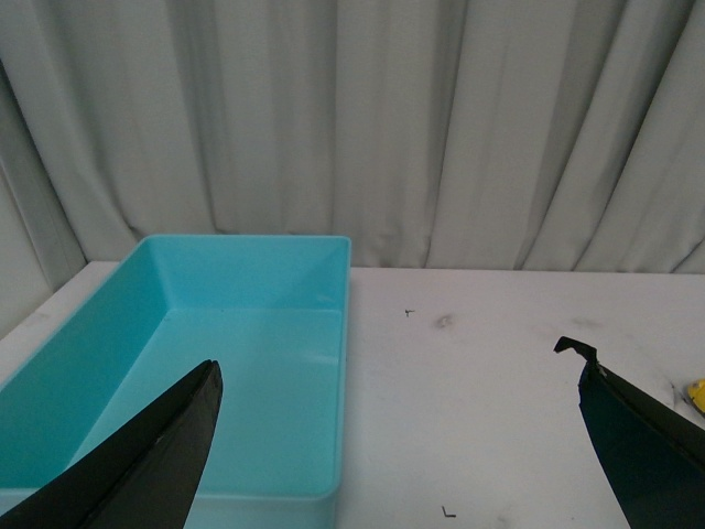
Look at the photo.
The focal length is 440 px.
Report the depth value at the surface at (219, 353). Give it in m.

0.480 m

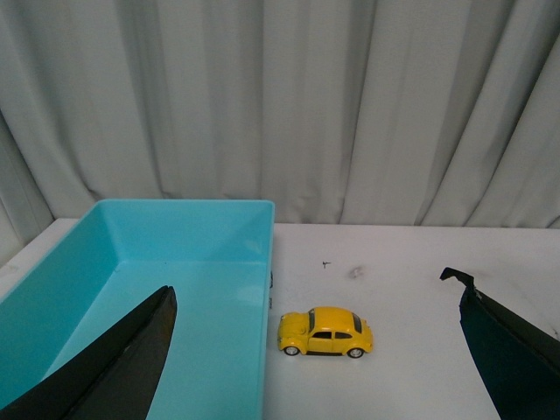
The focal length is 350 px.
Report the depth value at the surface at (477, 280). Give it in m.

0.495 m

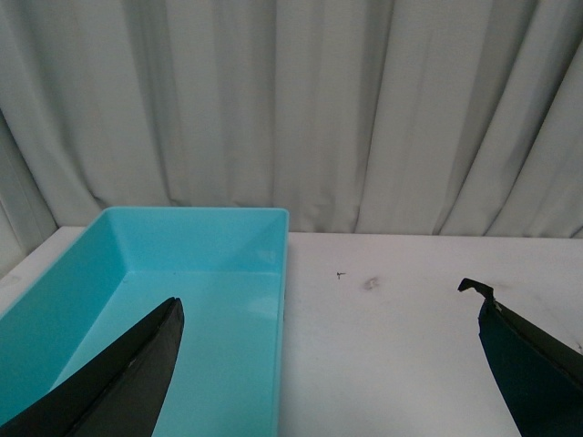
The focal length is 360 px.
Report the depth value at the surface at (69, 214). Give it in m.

0.607 m

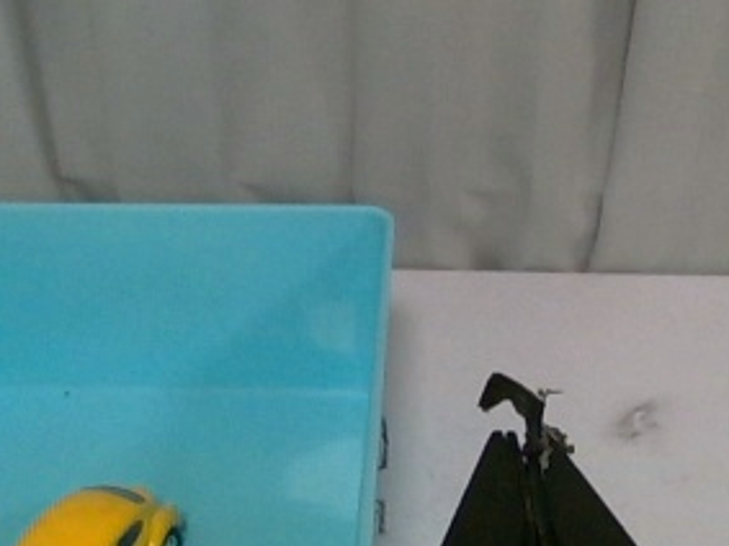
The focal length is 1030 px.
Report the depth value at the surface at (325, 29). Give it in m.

0.504 m

